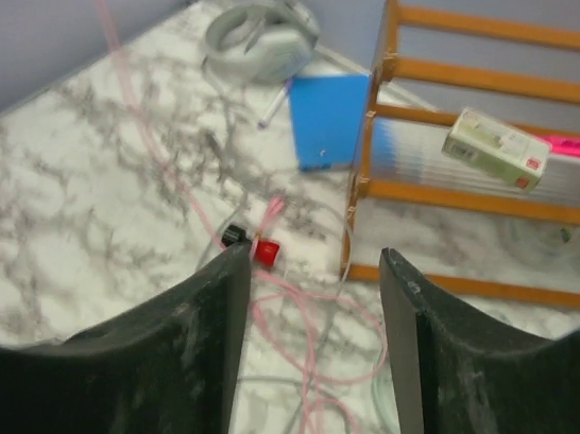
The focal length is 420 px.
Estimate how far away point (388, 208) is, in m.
0.64
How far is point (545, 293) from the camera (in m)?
0.56
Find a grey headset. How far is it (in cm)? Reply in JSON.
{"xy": [277, 31], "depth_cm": 70.1}
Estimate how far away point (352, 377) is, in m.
0.51
